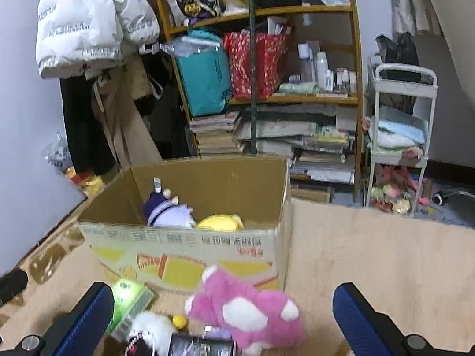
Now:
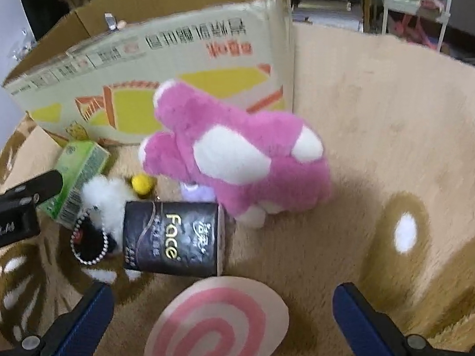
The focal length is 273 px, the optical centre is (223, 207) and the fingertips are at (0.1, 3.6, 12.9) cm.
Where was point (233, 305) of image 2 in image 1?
out of view
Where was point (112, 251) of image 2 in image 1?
out of view
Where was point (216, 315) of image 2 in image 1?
out of view
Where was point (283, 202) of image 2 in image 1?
[273, 342]
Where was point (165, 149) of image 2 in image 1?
[205, 306]
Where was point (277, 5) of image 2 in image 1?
[282, 230]
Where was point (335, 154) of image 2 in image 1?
[310, 312]
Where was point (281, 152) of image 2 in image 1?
[274, 315]
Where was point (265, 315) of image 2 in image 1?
out of view
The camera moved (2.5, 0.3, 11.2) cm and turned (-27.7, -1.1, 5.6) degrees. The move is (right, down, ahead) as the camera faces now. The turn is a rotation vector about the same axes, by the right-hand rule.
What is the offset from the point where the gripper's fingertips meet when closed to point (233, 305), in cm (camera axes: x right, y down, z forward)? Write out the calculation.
Match in image 1: out of view, so can't triangulate
Depth ≈ 11.6 cm
Right of the camera = (x − centre x) × depth ÷ focal length = (233 − 223) × 11.6 ÷ 273 = 0.4 cm
Down from the camera = (y − centre y) × depth ÷ focal length = (305 − 207) × 11.6 ÷ 273 = 4.2 cm
From the fingertips = (right, down, depth) − fingertips = (0.4, 4.2, 11.6) − (0.1, 3.6, 12.9) = (0.3, 0.6, -1.3) cm
Would the fingertips close on that exact spot? yes
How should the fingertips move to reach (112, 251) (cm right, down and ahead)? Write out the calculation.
Match in image 1: out of view, so can't triangulate
Depth ≈ 19.0 cm
Right of the camera ≈ -8.3 cm
Down from the camera ≈ 3.2 cm
From the fingertips = (right, down, depth) − fingertips = (-8.3, 3.2, 19.0) − (0.1, 3.6, 12.9) = (-8.4, -0.4, 6.1) cm
Would the fingertips close on that exact spot? no
